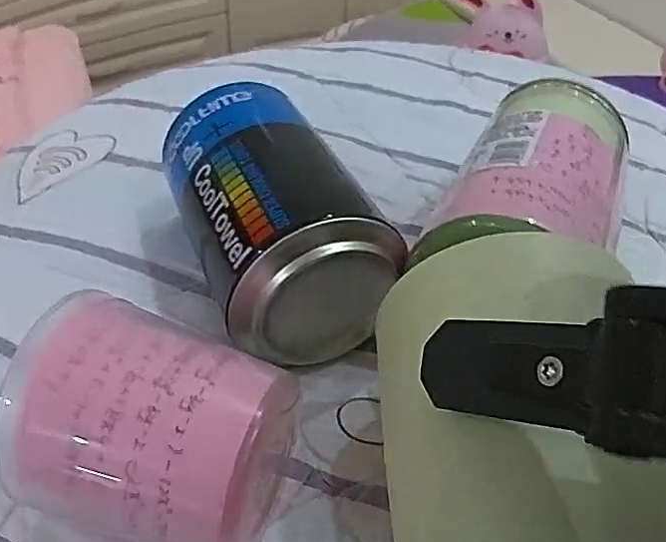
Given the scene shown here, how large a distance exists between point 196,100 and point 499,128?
0.125 meters

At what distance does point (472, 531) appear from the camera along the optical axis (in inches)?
4.49

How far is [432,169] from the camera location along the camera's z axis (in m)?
0.315

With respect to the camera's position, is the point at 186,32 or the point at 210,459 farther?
the point at 186,32

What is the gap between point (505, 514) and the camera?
0.365 feet

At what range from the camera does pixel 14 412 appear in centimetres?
13.9

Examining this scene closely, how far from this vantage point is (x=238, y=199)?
0.204 meters

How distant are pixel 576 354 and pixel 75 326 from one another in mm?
123

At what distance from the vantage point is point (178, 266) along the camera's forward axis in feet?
0.852

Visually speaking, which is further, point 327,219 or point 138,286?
point 138,286

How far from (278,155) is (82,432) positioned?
11.5 centimetres

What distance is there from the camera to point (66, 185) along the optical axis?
1.024 feet

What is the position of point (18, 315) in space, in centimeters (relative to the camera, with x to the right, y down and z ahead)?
(-13.6, 1.2, 24.1)

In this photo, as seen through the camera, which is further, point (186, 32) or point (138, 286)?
point (186, 32)

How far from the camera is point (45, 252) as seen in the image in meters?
0.271

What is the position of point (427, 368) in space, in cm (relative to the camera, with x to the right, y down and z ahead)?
(2.0, 2.0, 12.6)

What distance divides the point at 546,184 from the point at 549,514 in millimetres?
120

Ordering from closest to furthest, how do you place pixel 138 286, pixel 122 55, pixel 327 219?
pixel 327 219 < pixel 138 286 < pixel 122 55

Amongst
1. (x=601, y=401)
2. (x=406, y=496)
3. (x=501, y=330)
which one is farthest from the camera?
(x=406, y=496)

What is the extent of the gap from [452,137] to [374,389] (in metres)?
0.186

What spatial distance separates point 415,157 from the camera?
12.72 inches

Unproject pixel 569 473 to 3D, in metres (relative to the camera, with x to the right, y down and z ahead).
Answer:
(0.047, 0.039, 0.110)

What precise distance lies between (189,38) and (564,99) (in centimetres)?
183.5
